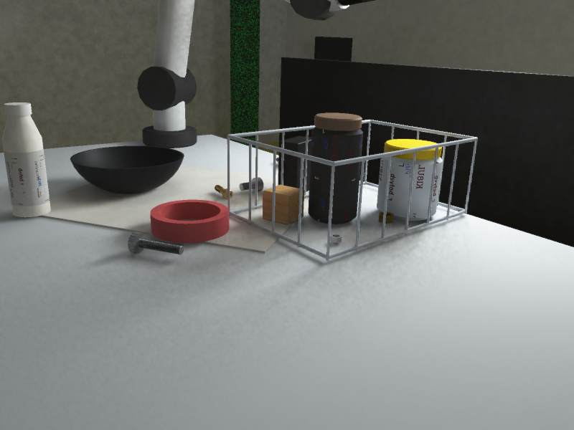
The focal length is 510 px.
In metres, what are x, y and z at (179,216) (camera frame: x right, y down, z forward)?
(-0.143, 0.001, 0.679)

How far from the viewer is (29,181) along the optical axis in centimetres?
66.1

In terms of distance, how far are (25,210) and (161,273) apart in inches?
10.36

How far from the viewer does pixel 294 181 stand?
0.796 meters

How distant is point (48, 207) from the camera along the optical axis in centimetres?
69.3

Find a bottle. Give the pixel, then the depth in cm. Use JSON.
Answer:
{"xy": [25, 163], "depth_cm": 65.3}

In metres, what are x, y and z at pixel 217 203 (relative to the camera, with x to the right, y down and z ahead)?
(-0.091, -0.015, 0.675)

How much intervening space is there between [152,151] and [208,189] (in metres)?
0.140

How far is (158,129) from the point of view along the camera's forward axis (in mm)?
1157

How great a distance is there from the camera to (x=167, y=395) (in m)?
0.349

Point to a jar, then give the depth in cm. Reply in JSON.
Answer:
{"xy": [403, 180], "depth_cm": 68.7}

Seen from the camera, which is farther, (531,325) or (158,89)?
(158,89)

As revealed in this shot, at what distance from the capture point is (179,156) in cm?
84.7

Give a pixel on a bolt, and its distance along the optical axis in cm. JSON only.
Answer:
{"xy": [245, 185], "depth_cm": 80.3}

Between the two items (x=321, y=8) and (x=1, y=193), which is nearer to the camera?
(x=1, y=193)

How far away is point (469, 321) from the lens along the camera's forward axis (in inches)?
17.97

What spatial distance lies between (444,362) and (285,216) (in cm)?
32.5

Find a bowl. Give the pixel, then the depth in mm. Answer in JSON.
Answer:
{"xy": [128, 160], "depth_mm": 881}

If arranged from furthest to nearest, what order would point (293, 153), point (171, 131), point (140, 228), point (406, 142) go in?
point (171, 131)
point (406, 142)
point (140, 228)
point (293, 153)

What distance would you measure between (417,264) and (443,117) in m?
0.542

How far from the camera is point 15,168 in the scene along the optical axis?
65.2cm
